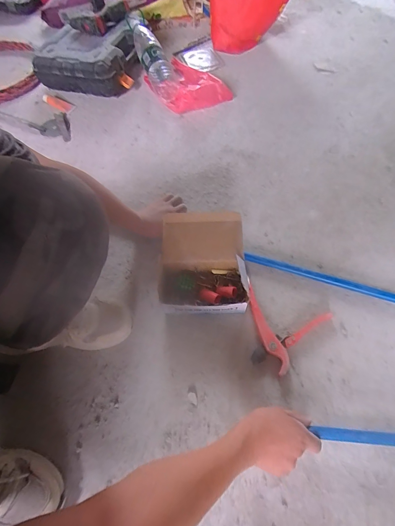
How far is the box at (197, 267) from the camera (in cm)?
64.0
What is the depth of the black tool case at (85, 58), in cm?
106.4
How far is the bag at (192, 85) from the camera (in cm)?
101.9
